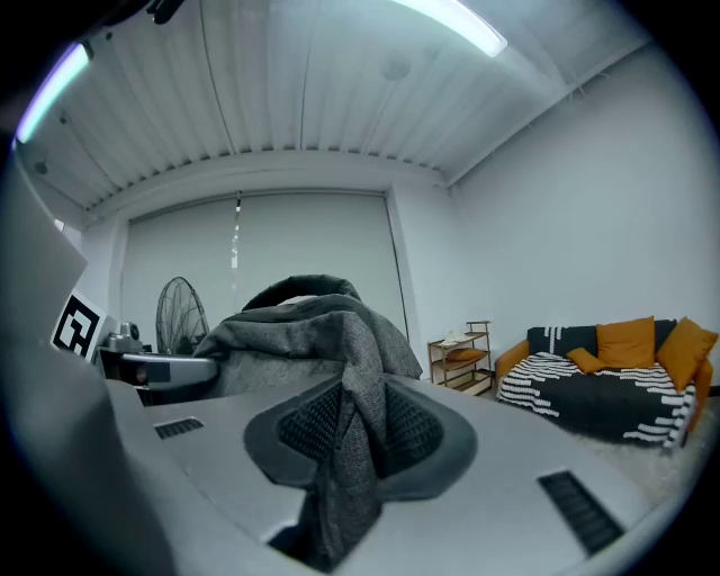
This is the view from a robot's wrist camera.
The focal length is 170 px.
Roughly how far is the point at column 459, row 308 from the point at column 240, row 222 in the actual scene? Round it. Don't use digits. Three hundred two centimetres
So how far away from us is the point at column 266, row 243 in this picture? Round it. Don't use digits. One hundred seventy-eight centimetres
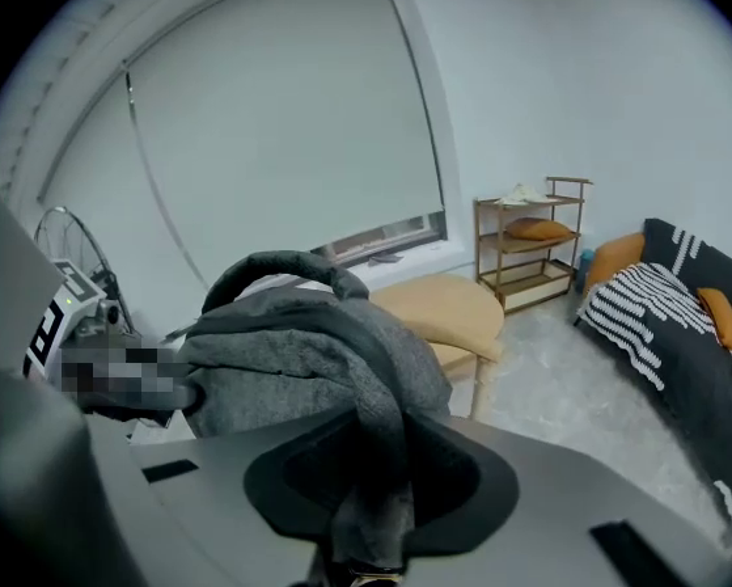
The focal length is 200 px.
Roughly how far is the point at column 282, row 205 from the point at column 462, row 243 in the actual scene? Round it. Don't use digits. One hundred twenty-six centimetres
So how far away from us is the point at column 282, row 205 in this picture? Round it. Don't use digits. One hundred twenty-four centimetres
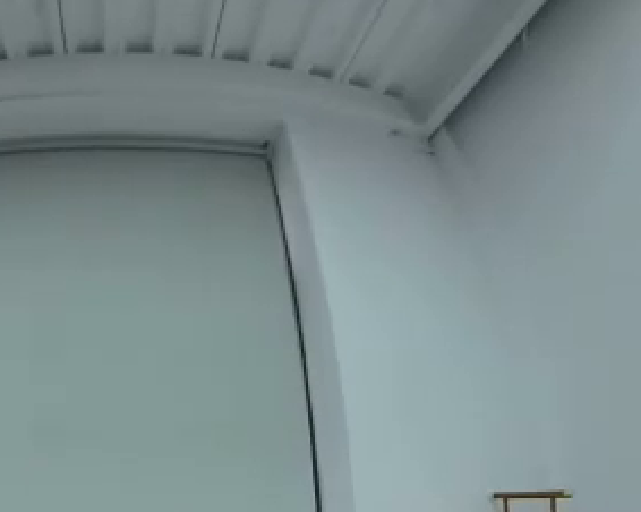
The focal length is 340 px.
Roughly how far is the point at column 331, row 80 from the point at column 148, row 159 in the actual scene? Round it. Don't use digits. One hundred thirty-one centimetres
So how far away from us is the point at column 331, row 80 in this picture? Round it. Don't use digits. Two hundred thirty-seven centimetres
